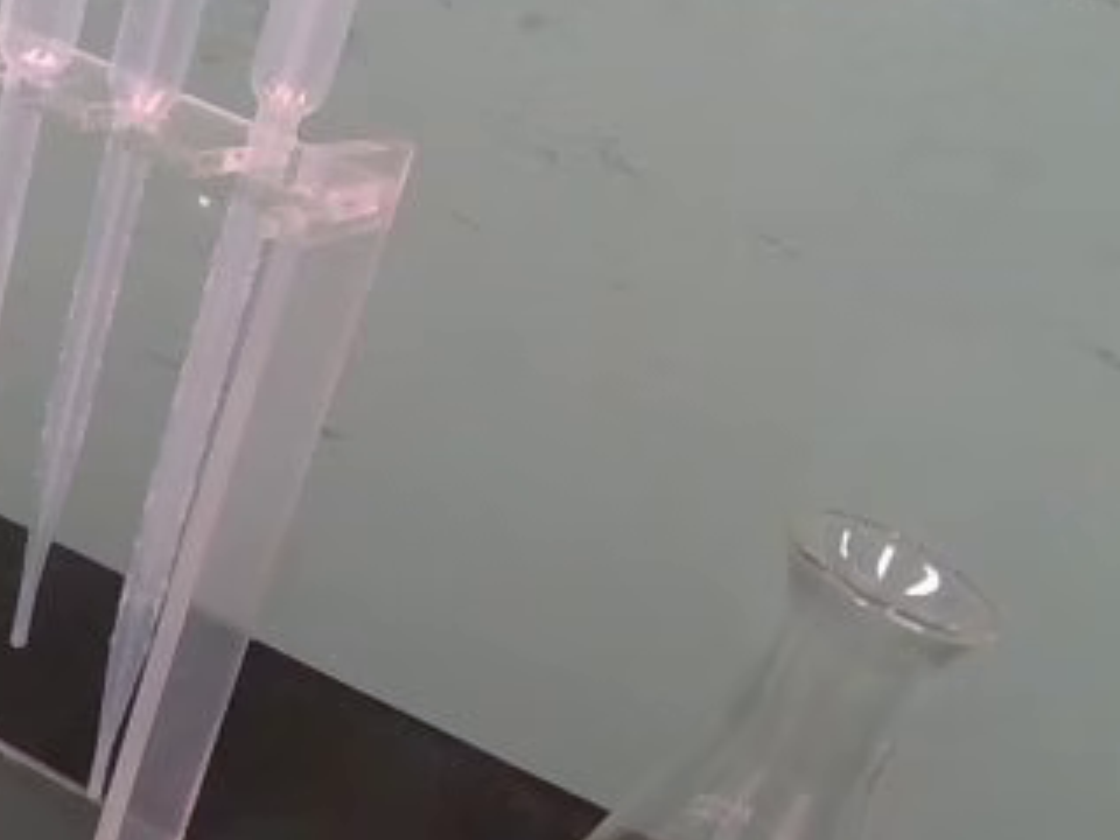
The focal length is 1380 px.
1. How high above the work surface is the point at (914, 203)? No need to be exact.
about 18 centimetres
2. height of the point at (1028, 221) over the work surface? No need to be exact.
about 19 centimetres
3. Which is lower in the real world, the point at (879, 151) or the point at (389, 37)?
the point at (389, 37)
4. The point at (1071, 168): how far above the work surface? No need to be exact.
about 21 centimetres
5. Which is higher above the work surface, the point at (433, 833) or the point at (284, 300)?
the point at (284, 300)
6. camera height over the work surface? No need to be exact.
about 23 centimetres
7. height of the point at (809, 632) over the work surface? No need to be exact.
about 13 centimetres
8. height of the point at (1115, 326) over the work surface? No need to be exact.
about 16 centimetres
